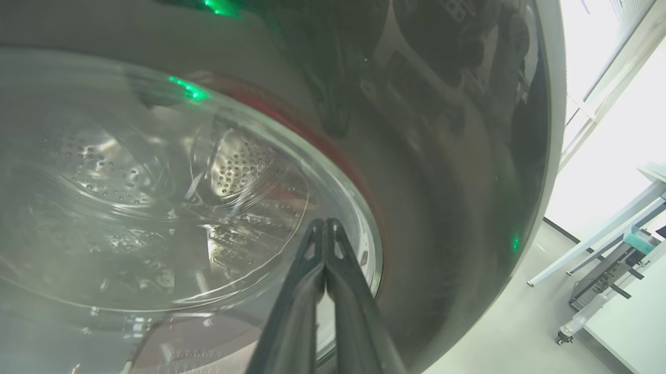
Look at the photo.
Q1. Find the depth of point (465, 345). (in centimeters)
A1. About 93.5 cm

